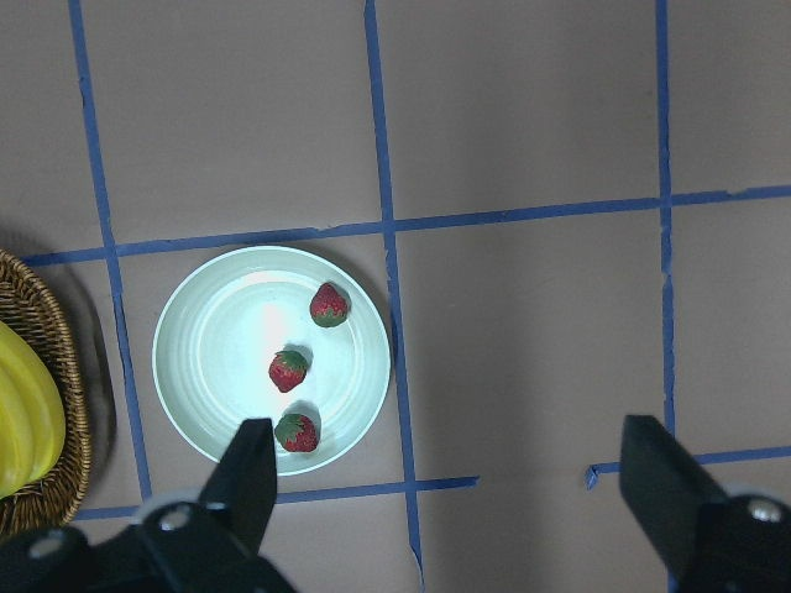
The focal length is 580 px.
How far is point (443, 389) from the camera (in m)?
0.52
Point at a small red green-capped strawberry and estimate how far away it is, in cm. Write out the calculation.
Position in the image: (294, 431)
Edge pixels: (296, 414), (296, 451)
Apparent span = 451 − 414 = 37 px
Physical span ≈ 3.1 cm
Distance from the camera = focal length × physical span / apparent span = 580 × 3.1 / 37 = 48.6 cm
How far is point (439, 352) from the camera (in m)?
0.51
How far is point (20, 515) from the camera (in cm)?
50.5
